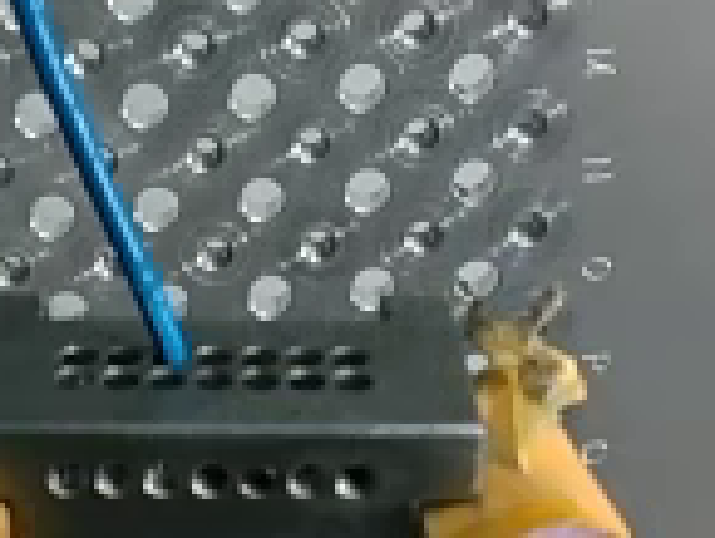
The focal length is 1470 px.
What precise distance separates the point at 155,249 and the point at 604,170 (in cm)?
8.6

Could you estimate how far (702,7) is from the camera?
0.28 metres

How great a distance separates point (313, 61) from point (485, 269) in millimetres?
54

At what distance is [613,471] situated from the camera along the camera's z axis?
0.31 meters

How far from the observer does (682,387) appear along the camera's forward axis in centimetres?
30.4

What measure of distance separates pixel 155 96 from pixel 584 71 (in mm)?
79

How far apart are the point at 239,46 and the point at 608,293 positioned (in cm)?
8.8

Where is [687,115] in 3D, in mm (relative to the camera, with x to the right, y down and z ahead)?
(61, -28, 283)

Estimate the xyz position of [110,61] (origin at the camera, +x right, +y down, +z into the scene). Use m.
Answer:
(-0.045, -0.038, 0.269)

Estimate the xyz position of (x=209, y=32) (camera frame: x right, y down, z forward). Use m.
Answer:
(-0.027, -0.043, 0.268)

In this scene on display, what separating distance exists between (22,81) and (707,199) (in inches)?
5.16

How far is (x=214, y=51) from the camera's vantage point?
0.27m

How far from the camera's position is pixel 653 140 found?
0.931 feet

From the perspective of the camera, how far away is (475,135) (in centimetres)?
28.0

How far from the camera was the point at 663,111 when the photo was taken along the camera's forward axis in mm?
282

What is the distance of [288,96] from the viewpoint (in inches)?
10.79

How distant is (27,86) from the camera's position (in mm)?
269

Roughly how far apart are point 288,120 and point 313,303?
3.8 centimetres

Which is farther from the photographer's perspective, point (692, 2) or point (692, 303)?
point (692, 303)
